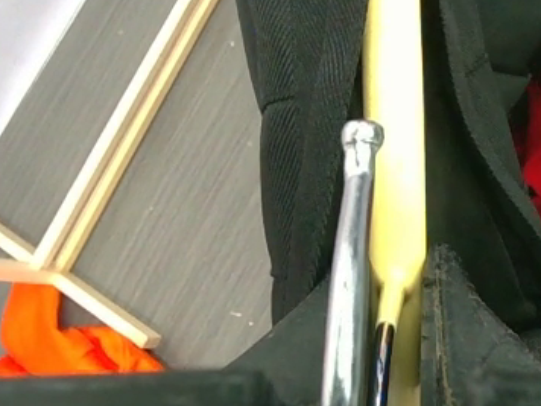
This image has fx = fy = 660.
farther from camera (pixel (96,233) vs pixel (391,262)):
pixel (96,233)
pixel (515,352) distance from viewpoint:
7.8 cm
pixel (243,160) camera distance:
66.2 cm
closer to camera (pixel (456,104) vs pixel (34,29)):
pixel (456,104)
estimated 3D distance, pixel (96,233) to pixel (456,104):
60.5 cm
